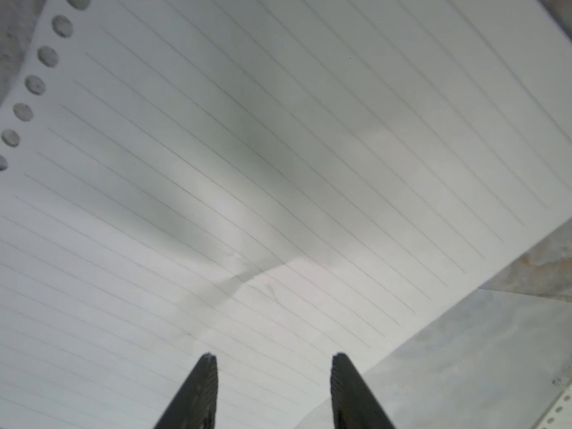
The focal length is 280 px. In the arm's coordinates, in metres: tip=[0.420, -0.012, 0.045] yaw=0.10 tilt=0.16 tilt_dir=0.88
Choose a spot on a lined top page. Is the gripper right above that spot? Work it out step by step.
Lined top page: pixel (291, 138)
Going straight down, the gripper lands at: (264, 287)
Offset right in the picture ≈ 0.011 m
Offset up in the picture ≈ 0.064 m
Picture right, in the arm's axes = (cos(yaw), sin(yaw)) = (cos(0.10), sin(0.10)) = (0.995, 0.100)
Picture up, in the arm's axes = (-sin(yaw), cos(yaw)) = (-0.100, 0.995)
Move = offset right × picture right + offset up × picture up = 0.011 × (0.995, 0.100) + 0.064 × (-0.100, 0.995) = (0.005, 0.065) m
Target = tip + move = (0.420, -0.012) + (0.005, 0.065) = (0.425, 0.053) m
Distance to move = √(0.005² + 0.065²) = 0.065 m
Lined up (within 0.02 m)? 0.065 ≥ 0.02, so no
